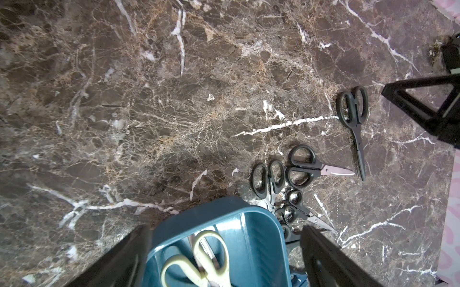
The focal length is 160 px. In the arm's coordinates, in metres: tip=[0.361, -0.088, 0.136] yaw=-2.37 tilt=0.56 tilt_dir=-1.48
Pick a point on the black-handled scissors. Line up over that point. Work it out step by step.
Black-handled scissors: at (357, 118)
Going straight down, the gripper lands at: (189, 180)
Offset right in the image ≈ 0.303 m
Offset up in the image ≈ 0.083 m
Image right, in the arm's axes = (cos(yaw), sin(yaw)) = (cos(-2.37), sin(-2.37)) = (-0.717, -0.697)
Image up, in the arm's axes = (-sin(yaw), cos(yaw)) = (0.697, -0.717)
Move = offset right · image right + offset up · image up = 0.303 · (-0.717, -0.697) + 0.083 · (0.697, -0.717) = (-0.159, -0.271) m
New position = tip + move = (0.361, -0.088) + (-0.159, -0.271) = (0.202, -0.359) m
Length of the move = √((-0.159)² + (-0.271)²) = 0.314 m
Already lined up (within 0.02 m)? 0.314 ≥ 0.02, so no
